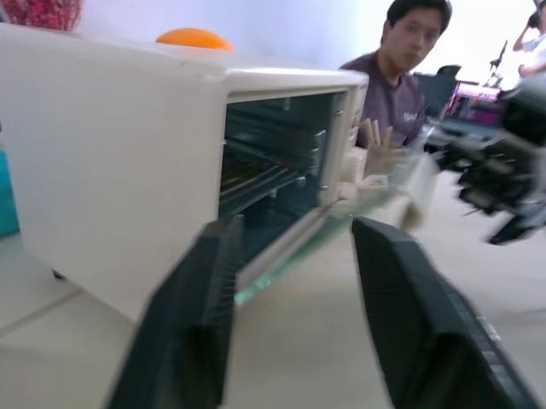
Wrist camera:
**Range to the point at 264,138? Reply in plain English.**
The point at 264,138 lies at roughly 38.1 cm from the camera.

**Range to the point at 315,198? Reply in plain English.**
The point at 315,198 lies at roughly 38.1 cm from the camera.

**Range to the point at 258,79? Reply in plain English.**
The point at 258,79 lies at roughly 18.4 cm from the camera.

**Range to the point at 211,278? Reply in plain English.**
The point at 211,278 lies at roughly 6.8 cm from the camera.

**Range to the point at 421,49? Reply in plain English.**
The point at 421,49 lies at roughly 92.1 cm from the camera.

